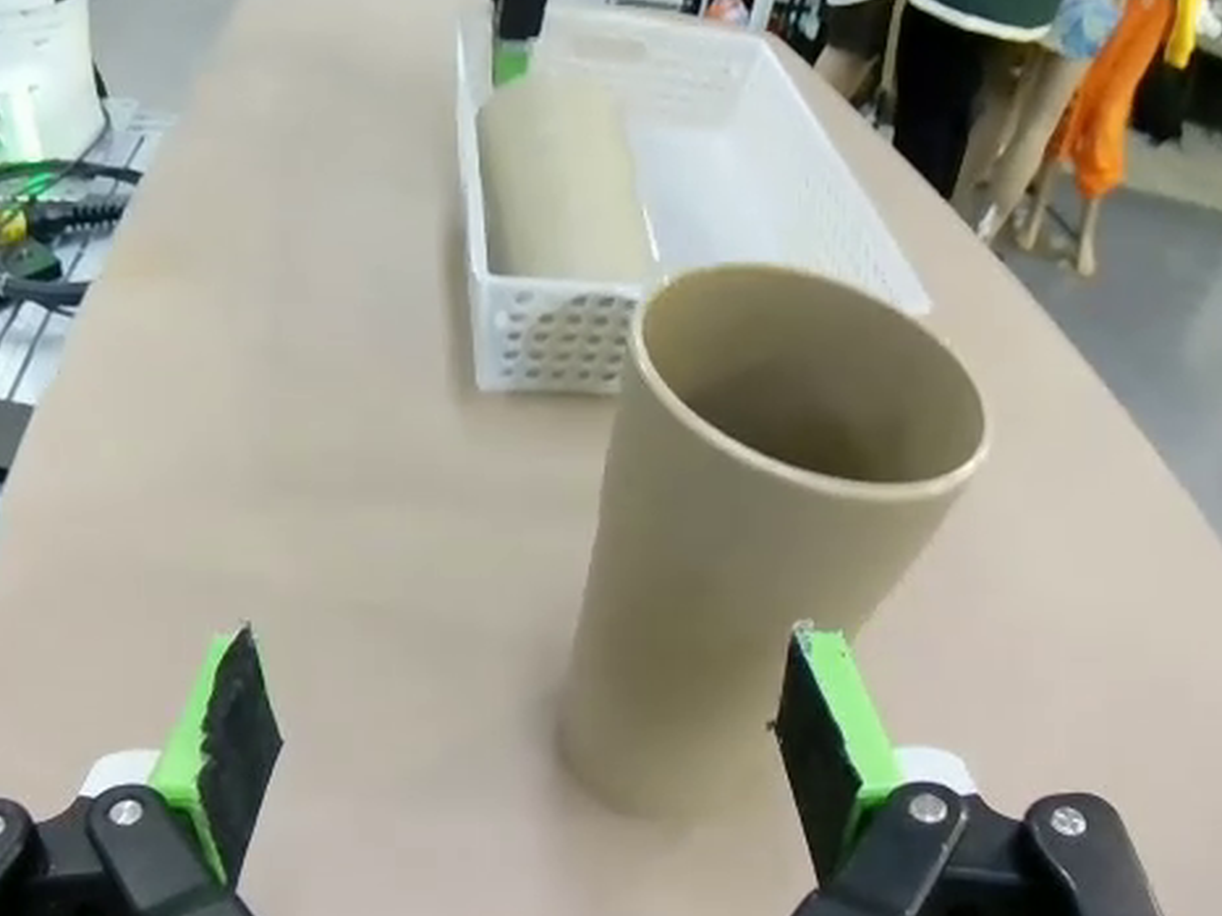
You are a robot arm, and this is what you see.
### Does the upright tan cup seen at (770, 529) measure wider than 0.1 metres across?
no

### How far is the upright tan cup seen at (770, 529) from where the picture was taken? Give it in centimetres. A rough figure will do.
18 centimetres

